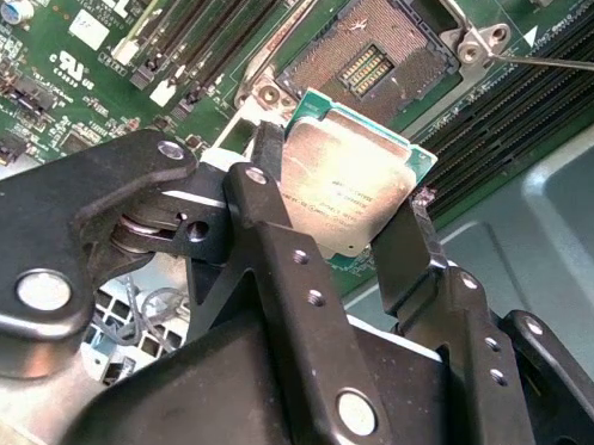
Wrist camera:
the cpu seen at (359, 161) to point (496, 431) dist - 8.4 cm
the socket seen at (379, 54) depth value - 19.3 cm
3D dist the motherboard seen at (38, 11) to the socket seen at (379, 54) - 14.0 cm
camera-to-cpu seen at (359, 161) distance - 13.8 cm
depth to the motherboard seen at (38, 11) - 18.9 cm
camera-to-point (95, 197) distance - 7.8 cm
